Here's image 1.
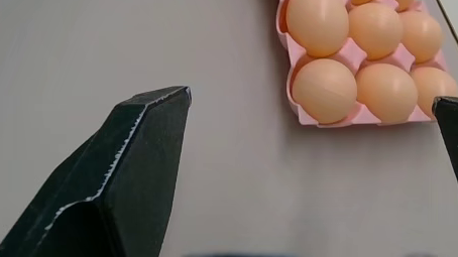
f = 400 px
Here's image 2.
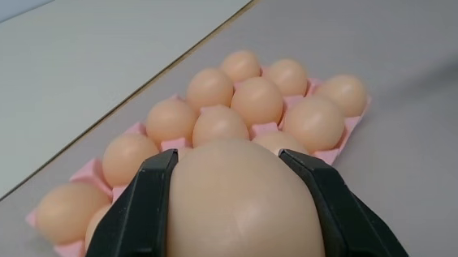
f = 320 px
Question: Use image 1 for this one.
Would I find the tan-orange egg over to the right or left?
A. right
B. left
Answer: A

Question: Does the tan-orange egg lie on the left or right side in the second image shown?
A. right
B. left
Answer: B

